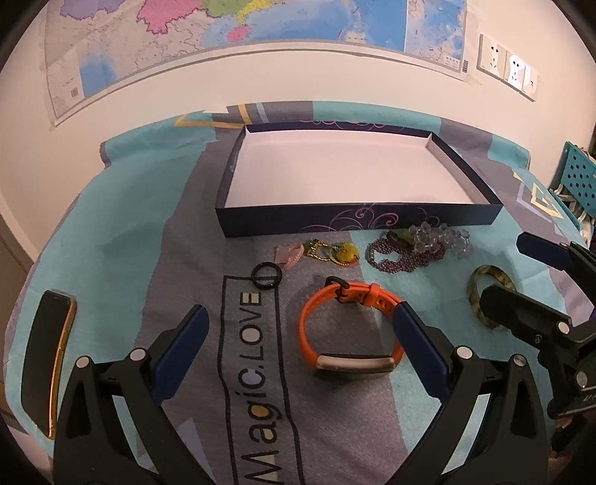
Operator: what is distance of the navy tray @ column 357, row 220 to the camera
Measure in inches. Number only.
Robot: 7.3
Operator: what is distance of pixel column 146, row 135 to the camera
Measure in inches. Number only.
Robot: 12.7
Operator: what is distance of pixel column 370, row 247 to the camera
Measure in inches. Number only.
Robot: 7.1
Operator: what is distance of pixel column 203, row 408 to the camera
Measure in inches. Number only.
Robot: 3.9
Operator: what is distance of pixel column 135, row 128 to the camera
Measure in inches. Number only.
Robot: 12.6
Operator: what is distance of pixel column 403, row 391 to the camera
Measure in inches. Number only.
Robot: 4.2
Operator: please estimate depth for pixel column 274, row 232
Measure in inches. Number only.
Robot: 7.4
Operator: Report the depth value at pixel column 267, row 406. Measure in inches. Number only.
Robot: 4.1
